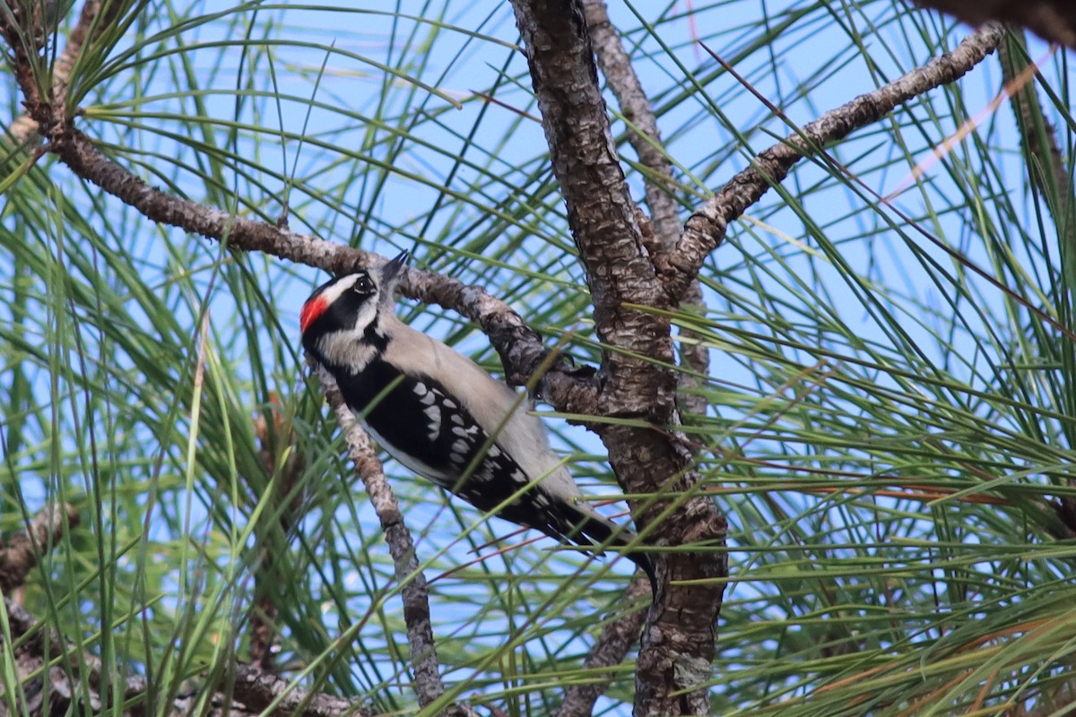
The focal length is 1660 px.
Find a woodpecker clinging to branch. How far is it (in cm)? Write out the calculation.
Location: (447, 413)
Endpoints: (312, 297), (655, 583)
Apparent span = √((655 − 312)² + (583 − 297)²) = 447 px
Real span ≈ 15.6 cm
Distance from the camera = focal length × real span ÷ apparent span = 1660 × 15.6 ÷ 447 = 57.9 cm
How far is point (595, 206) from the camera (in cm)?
36.7
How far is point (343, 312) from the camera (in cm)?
60.1
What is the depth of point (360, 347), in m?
0.600
